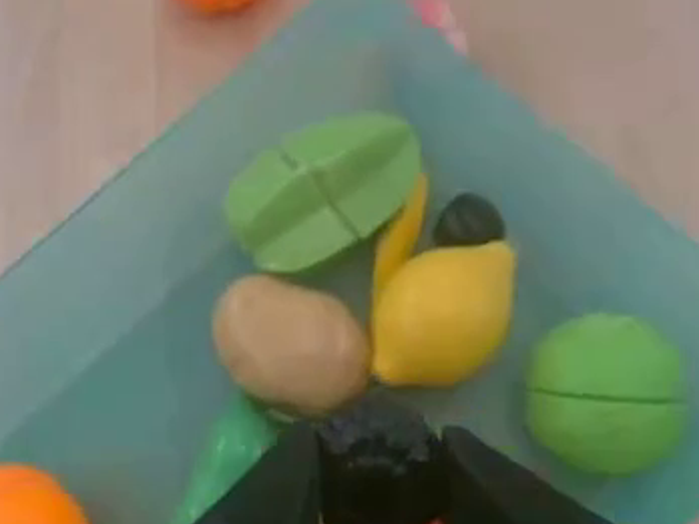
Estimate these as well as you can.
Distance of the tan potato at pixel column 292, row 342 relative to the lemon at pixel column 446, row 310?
About 5.1 cm
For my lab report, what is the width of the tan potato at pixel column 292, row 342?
About 5.6 cm
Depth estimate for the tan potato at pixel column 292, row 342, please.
About 21.4 cm
